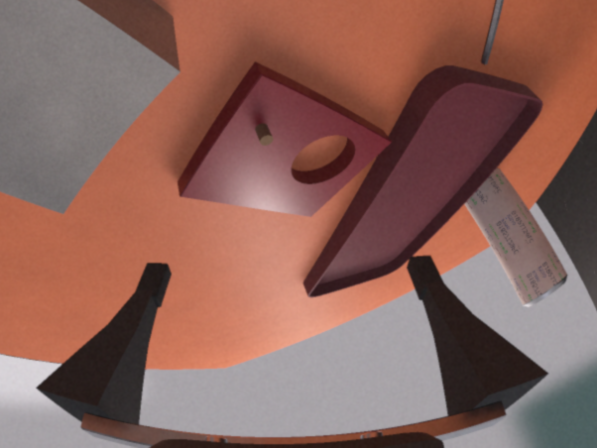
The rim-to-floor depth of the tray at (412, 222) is 0.5 inches.
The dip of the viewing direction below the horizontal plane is 27 deg.
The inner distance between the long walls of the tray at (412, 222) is 5.1 inches.
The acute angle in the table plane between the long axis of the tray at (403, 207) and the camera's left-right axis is 76 deg.
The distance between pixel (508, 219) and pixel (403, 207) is 4.0 inches.
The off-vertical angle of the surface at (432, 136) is 90 deg.
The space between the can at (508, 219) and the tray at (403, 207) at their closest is 0.2 inches.
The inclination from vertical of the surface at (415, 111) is 0 deg.
